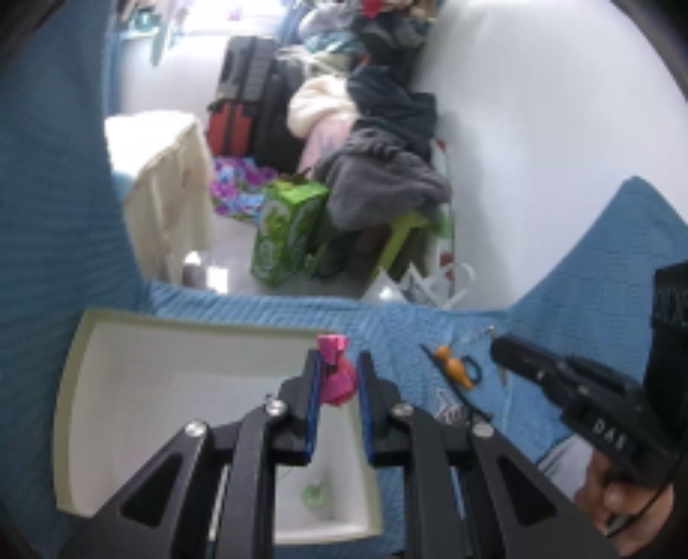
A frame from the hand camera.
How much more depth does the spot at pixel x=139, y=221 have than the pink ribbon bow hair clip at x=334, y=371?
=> about 21.0 cm
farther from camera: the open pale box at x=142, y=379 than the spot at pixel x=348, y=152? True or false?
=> false
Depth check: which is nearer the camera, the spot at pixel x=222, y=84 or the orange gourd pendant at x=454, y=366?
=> the orange gourd pendant at x=454, y=366
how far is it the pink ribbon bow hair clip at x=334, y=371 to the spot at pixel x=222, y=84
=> about 154.2 cm
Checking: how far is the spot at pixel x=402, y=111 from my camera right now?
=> about 79.1 cm
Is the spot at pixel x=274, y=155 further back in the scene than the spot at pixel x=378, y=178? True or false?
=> true
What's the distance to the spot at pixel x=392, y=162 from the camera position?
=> about 65.6 cm
